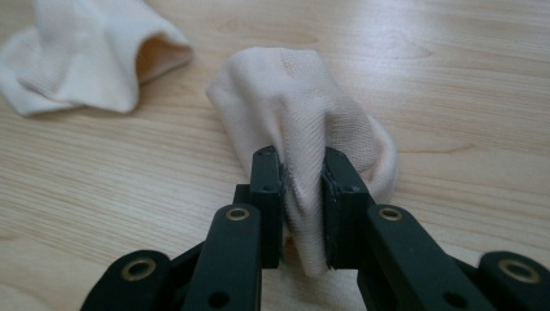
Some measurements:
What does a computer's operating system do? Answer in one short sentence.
It manages the computer's hardware and lets programs run on it.
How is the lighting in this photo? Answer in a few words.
Soft light, brighter toward the top right.
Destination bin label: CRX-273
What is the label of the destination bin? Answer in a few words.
CRX-273
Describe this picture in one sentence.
A black two-fingered gripper pinches a bunched, pale cream piece of fabric on a light wood-grain surface, with another piece of similar fabric lying at the upper left.
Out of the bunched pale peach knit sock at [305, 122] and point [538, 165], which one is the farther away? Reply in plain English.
Point [538, 165] is the farther one.
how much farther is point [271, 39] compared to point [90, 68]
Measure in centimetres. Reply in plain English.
My estimate is 2.5 centimeters.
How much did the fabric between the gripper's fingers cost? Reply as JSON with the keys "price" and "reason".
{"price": null, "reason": "The photo does not show what the fabric cost."}
